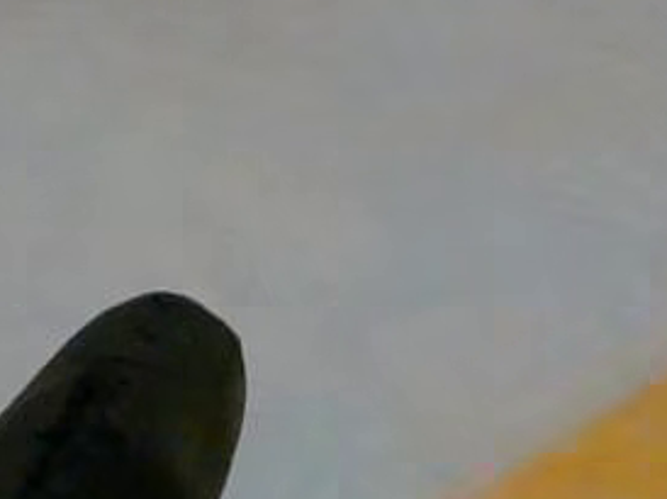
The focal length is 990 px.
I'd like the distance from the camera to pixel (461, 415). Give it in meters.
0.286 m
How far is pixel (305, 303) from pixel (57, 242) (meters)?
0.096 m
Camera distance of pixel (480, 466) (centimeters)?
26.8 cm
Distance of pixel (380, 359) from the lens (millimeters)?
308 mm
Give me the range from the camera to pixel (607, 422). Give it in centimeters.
25.7 cm
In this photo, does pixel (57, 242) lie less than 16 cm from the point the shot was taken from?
no
